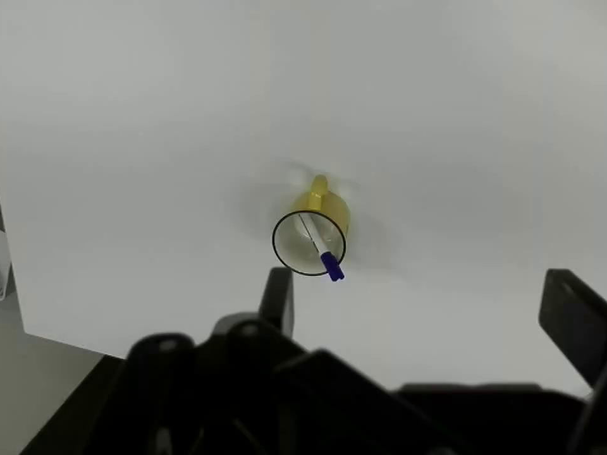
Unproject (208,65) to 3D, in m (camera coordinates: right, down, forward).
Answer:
(-0.121, -0.209, 0.607)

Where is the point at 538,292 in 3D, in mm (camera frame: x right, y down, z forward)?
(344, 96, 659)

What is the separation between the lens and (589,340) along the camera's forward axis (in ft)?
0.414

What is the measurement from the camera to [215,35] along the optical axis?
58.8 cm

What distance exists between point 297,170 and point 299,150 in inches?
1.20

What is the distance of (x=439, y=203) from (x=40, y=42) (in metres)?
0.576

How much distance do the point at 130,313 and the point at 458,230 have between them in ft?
1.905

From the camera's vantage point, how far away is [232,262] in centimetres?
74.4

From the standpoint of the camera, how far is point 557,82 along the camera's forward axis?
525 mm

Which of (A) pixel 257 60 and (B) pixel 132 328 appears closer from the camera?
(A) pixel 257 60

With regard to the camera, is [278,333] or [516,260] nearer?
[278,333]

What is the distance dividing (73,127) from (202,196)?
0.677ft

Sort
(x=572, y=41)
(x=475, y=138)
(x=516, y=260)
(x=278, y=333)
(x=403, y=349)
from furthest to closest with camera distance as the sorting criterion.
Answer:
(x=403, y=349)
(x=516, y=260)
(x=475, y=138)
(x=572, y=41)
(x=278, y=333)

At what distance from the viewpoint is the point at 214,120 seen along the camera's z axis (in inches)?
25.22

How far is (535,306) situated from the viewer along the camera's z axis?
26.43 inches

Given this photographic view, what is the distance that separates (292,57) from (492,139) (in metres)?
0.271

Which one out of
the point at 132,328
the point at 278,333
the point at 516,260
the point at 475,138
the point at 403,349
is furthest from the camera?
the point at 132,328

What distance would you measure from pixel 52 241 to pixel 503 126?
0.724 m

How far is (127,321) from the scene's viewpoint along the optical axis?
855mm

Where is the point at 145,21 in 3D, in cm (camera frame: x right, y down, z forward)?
(-19.8, -26.0, 59.9)

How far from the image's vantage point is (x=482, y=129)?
56.8cm

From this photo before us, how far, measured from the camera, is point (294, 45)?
0.571 meters

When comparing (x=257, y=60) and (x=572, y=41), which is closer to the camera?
(x=572, y=41)
